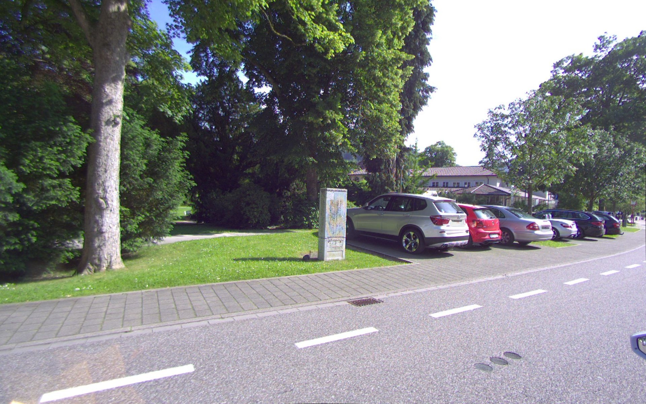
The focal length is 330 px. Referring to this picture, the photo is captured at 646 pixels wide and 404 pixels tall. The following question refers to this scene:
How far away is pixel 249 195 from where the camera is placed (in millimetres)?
18364

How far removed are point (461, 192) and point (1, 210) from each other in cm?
4975

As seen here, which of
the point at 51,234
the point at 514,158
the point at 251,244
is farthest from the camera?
the point at 514,158

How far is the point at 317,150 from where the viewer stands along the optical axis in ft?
67.0

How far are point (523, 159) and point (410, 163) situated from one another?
23466 millimetres

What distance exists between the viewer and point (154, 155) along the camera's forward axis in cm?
826

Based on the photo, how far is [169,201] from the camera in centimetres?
846

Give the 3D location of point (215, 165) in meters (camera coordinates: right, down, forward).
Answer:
(-8.64, -2.90, 26.00)

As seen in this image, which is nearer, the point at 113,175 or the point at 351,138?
the point at 113,175

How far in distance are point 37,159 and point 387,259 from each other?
737 centimetres

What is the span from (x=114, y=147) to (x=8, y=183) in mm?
1880

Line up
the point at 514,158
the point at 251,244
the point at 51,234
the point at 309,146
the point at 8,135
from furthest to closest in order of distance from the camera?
1. the point at 309,146
2. the point at 514,158
3. the point at 251,244
4. the point at 51,234
5. the point at 8,135

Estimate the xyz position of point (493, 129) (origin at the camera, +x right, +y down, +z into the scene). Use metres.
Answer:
(7.70, -3.32, 15.15)

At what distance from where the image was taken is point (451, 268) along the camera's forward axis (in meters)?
7.59

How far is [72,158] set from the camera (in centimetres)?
624

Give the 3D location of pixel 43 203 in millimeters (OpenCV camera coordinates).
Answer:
(-5102, -17, 6006)

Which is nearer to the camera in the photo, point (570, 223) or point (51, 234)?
point (51, 234)

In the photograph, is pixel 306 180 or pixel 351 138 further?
pixel 306 180

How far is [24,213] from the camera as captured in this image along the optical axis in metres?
6.89

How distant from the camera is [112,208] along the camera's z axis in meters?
6.78

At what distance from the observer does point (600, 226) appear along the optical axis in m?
17.7

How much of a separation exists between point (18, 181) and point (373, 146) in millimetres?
15368

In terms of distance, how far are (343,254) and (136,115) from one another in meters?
5.78
